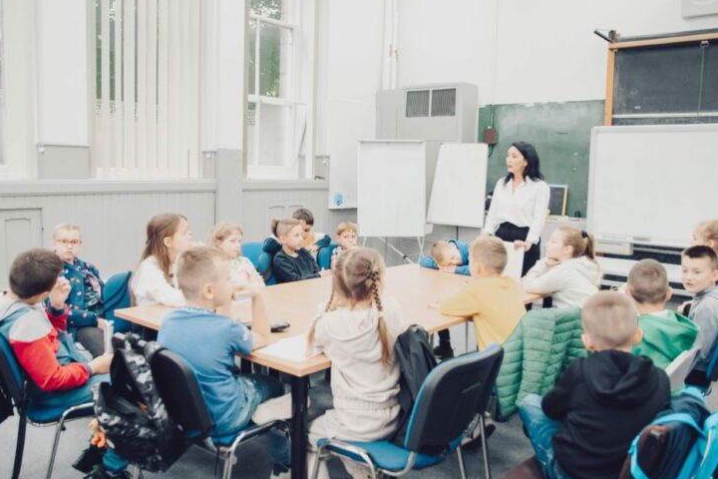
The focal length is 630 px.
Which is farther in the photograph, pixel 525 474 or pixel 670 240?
pixel 670 240

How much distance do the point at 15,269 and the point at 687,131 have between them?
4902mm

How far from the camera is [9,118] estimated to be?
4513 millimetres

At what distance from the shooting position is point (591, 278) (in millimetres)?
3269

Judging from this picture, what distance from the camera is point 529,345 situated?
7.69 ft

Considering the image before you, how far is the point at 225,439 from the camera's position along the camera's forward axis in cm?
211

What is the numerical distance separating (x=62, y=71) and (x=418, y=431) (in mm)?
3975

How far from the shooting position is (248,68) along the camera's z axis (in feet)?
19.9

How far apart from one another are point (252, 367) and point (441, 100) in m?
4.33

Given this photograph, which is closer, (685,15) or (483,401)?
(483,401)

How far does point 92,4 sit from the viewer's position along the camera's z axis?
485 cm

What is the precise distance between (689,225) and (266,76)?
4136 millimetres

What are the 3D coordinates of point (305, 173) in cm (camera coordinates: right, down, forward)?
(-58, -72, 685)

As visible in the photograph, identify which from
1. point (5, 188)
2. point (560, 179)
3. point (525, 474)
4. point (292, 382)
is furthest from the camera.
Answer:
point (560, 179)

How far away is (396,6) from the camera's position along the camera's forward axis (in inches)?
289

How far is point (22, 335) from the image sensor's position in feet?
7.08

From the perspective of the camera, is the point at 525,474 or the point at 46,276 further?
the point at 46,276

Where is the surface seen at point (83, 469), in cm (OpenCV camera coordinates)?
(-112, 94, 257)

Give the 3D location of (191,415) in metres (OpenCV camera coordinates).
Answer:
(-0.53, 0.56, 2.00)

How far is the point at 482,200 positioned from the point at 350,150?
1624 millimetres

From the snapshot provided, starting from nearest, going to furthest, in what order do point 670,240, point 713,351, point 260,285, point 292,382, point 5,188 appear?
point 292,382
point 713,351
point 260,285
point 5,188
point 670,240

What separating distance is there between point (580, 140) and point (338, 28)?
2761 millimetres

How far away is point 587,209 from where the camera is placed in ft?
18.6
